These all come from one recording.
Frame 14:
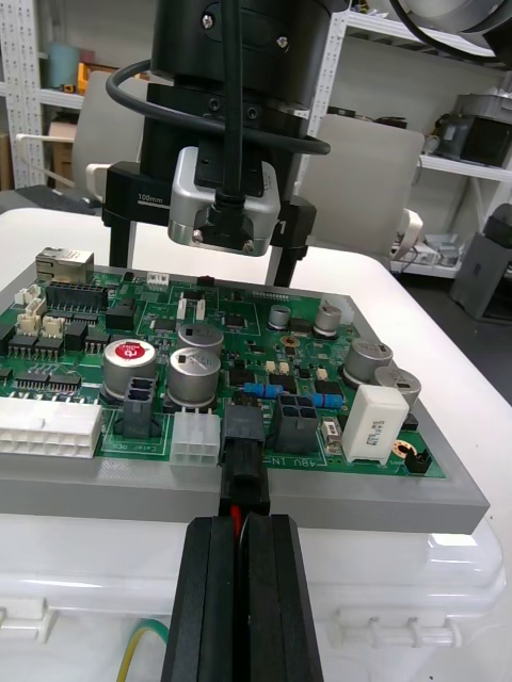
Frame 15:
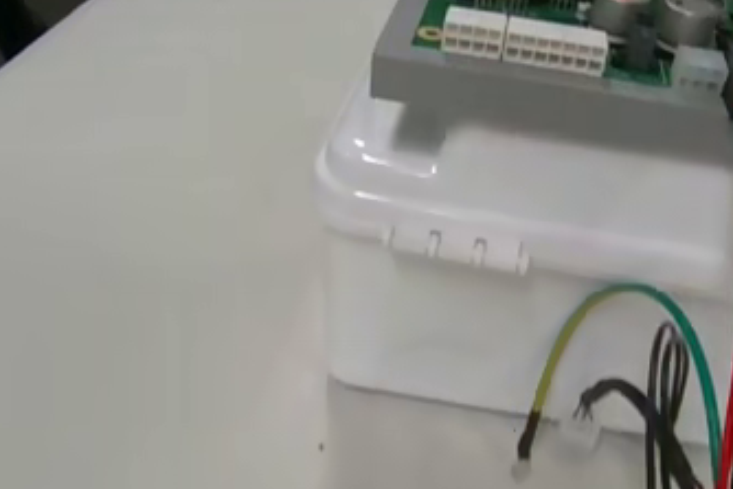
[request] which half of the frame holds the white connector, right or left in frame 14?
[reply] left
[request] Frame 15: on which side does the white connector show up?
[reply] right
